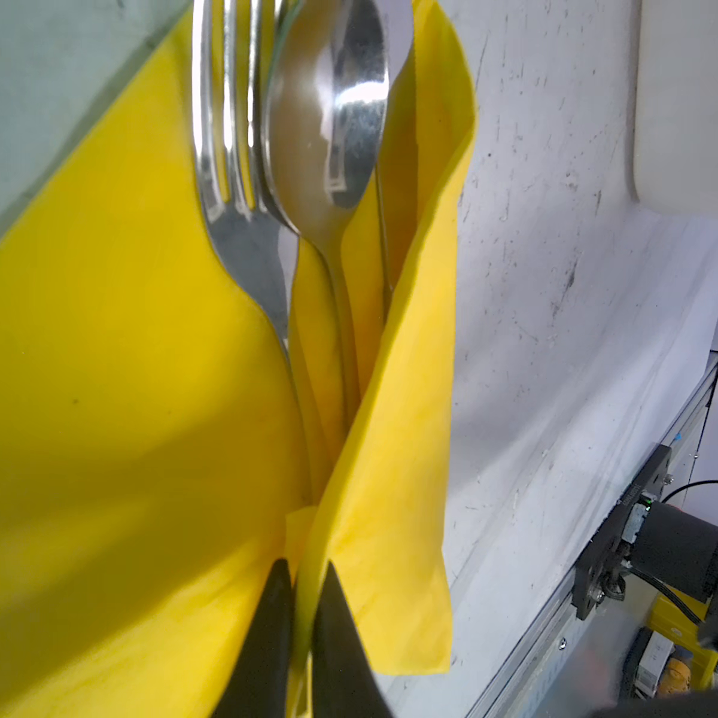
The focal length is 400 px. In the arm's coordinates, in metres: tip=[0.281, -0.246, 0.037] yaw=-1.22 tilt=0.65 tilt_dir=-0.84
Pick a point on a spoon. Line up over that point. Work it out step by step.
Spoon: pixel (326, 98)
Where the gripper would land: (261, 540)
Gap right in the image ≈ 0.008 m
Gap up in the image ≈ 0.098 m
Image right, in the arm's axes = (cos(yaw), sin(yaw)) = (cos(-1.22), sin(-1.22)) = (0.344, -0.939)
Image up, in the arm's axes = (-sin(yaw), cos(yaw)) = (0.939, 0.344)
Move = gap right × image right + gap up × image up = 0.008 × (0.344, -0.939) + 0.098 × (0.939, 0.344) = (0.095, 0.026) m
Goal = tip + move = (0.281, -0.246) + (0.095, 0.026) = (0.376, -0.220) m
Length of the move = √(0.095² + 0.026²) = 0.098 m
Lined up before moving (within 0.02 m)? 0.098 ≥ 0.02, so no
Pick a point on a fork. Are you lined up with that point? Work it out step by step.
Fork: pixel (247, 233)
Where the gripper would land: (261, 540)
Gap right in the image ≈ -0.004 m
Gap up in the image ≈ 0.075 m
Image right, in the arm's axes = (cos(yaw), sin(yaw)) = (cos(-1.22), sin(-1.22)) = (0.344, -0.939)
Image up, in the arm's axes = (-sin(yaw), cos(yaw)) = (0.939, 0.344)
Move = gap right × image right + gap up × image up = -0.004 × (0.344, -0.939) + 0.075 × (0.939, 0.344) = (0.069, 0.030) m
Goal = tip + move = (0.281, -0.246) + (0.069, 0.030) = (0.350, -0.216) m
Length of the move = √(0.069² + 0.030²) = 0.075 m
Lined up (within 0.02 m)? 0.075 ≥ 0.02, so no
